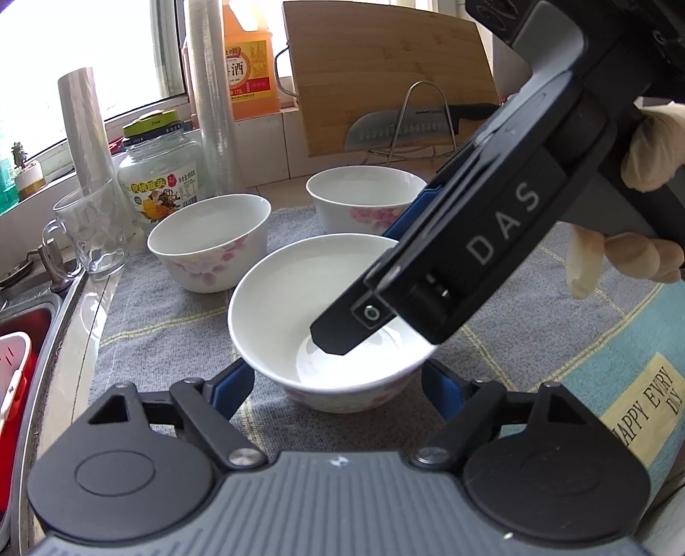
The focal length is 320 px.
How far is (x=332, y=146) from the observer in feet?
1.250

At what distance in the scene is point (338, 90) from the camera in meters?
0.364

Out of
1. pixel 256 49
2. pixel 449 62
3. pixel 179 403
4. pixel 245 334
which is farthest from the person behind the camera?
pixel 449 62

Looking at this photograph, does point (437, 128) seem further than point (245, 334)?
Yes

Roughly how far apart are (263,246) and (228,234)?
6.2cm

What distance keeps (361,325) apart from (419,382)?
0.082 meters

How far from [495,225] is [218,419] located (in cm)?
8.2

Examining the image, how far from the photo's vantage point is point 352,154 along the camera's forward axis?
1.605 ft

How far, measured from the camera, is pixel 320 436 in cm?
14.9

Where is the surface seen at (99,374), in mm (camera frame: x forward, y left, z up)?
(180, 177, -64)

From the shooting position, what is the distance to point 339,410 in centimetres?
13.2

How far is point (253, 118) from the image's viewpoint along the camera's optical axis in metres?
0.407

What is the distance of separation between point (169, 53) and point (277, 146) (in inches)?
11.83

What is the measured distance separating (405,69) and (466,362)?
41.9cm

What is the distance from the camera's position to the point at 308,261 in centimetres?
18.9

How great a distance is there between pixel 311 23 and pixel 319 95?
123 millimetres

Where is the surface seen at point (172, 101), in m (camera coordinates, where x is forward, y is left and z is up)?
(0.434, 0.293, 0.328)

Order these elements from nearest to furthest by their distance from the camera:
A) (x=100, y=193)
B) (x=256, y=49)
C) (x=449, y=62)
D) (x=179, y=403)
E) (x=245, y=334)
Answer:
(x=179, y=403) → (x=245, y=334) → (x=100, y=193) → (x=256, y=49) → (x=449, y=62)

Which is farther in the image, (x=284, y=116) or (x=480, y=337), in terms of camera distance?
(x=284, y=116)

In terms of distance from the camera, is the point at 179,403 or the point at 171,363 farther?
the point at 171,363

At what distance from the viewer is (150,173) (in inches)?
11.69

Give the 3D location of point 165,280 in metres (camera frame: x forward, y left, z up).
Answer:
(0.270, 0.164, 0.007)

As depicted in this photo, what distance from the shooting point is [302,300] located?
0.609 ft
